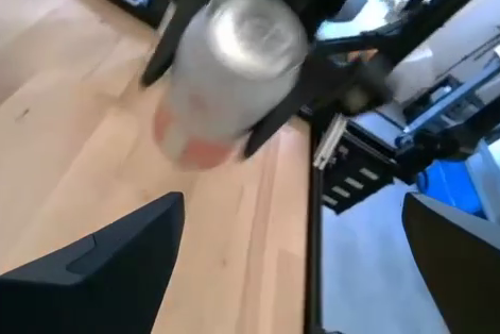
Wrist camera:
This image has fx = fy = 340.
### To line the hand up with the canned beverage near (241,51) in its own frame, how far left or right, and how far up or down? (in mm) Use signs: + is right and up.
-19, 42

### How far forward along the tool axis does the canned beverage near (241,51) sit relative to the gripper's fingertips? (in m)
0.072

